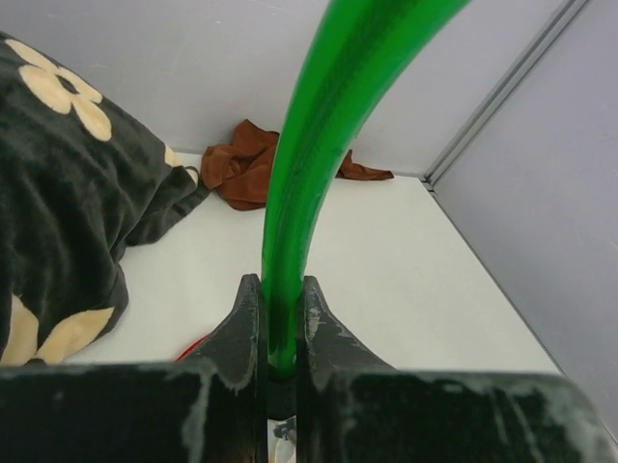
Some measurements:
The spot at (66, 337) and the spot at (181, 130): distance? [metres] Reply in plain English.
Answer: Around 0.397 meters.
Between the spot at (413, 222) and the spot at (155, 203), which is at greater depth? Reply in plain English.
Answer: The more distant is the spot at (413, 222).
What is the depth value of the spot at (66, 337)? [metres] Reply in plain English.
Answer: The camera is 0.352 meters from the spot at (66, 337).
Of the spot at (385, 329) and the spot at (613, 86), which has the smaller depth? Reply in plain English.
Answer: That would be the spot at (385, 329).
